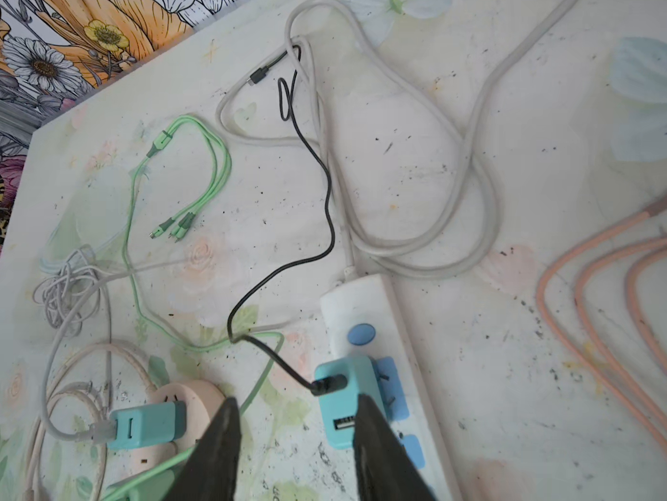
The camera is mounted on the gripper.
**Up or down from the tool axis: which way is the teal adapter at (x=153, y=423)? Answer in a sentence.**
In the gripper's frame, pointing straight at the teal adapter at (x=153, y=423) requires the gripper to move down.

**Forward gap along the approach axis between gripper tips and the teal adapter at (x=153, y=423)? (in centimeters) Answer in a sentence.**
The axial distance from the jaws to the teal adapter at (x=153, y=423) is 9.9 cm.

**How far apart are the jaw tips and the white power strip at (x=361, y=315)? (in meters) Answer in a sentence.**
The Euclidean distance from the gripper fingertips to the white power strip at (x=361, y=315) is 0.139 m.

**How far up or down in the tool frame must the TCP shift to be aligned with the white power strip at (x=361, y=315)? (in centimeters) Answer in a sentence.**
The up/down move of the end effector in its own frame that lines it up with the white power strip at (x=361, y=315) is 6.4 cm down.

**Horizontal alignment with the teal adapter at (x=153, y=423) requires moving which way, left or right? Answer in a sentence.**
The teal adapter at (x=153, y=423) is positioned to the gripper's left.

